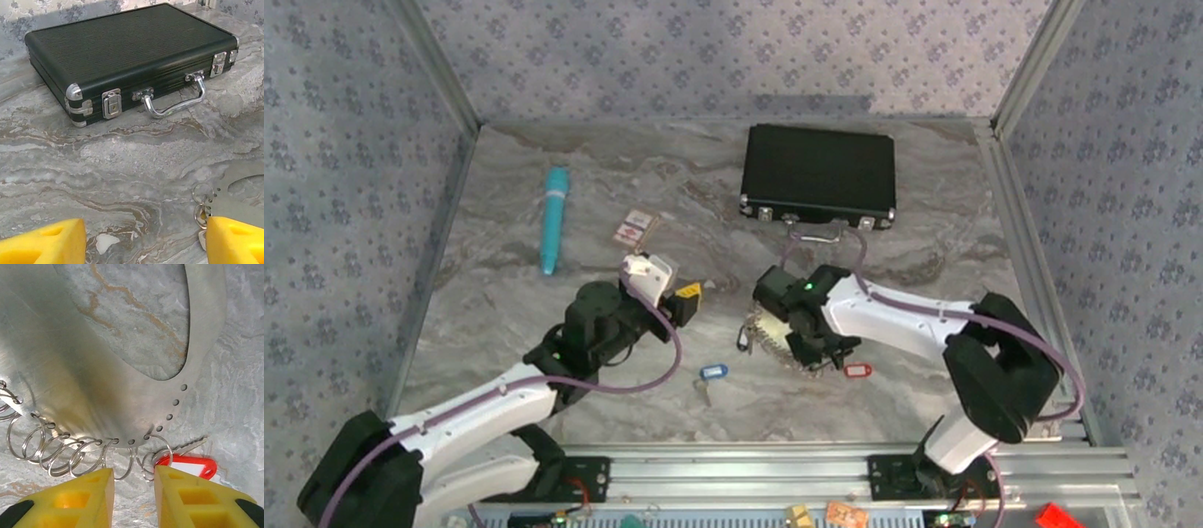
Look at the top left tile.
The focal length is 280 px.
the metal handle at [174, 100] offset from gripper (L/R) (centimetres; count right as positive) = 4.6
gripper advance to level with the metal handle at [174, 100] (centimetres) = 33.1
